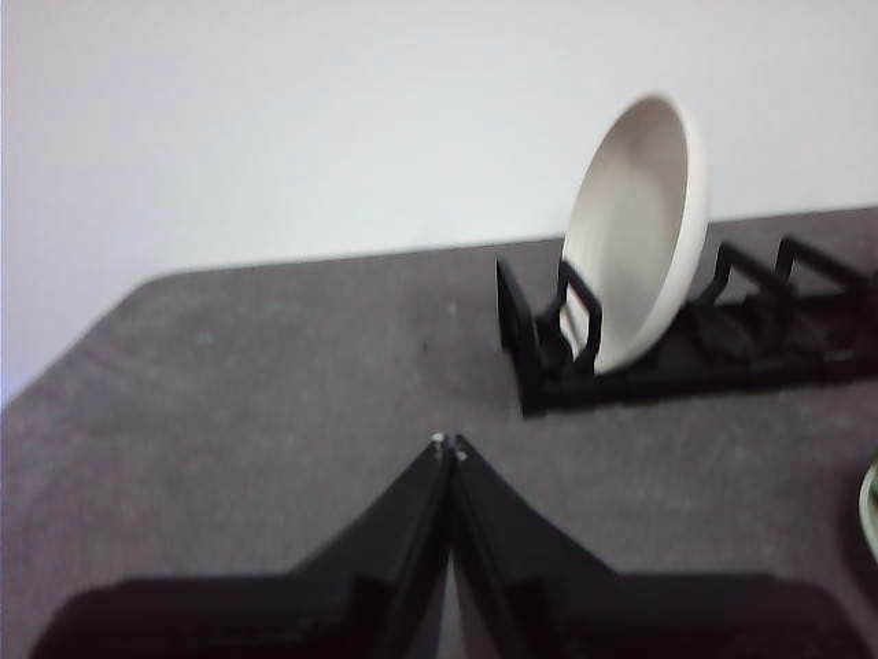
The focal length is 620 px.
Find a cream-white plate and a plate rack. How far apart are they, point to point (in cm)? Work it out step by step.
Cream-white plate: at (634, 228), depth ≈ 46.5 cm
Plate rack: at (687, 342), depth ≈ 50.1 cm
Gap in the image plane ≈ 10.1 cm
Depth gap = 50.1 - 46.5 = 3.6 cm
Distance = √(gap in the image plane² + depth gap²) = √(10.1² + 3.6²) = 10.7 cm
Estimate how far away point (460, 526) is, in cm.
10.5
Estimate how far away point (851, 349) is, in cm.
44.3
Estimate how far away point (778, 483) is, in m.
0.357
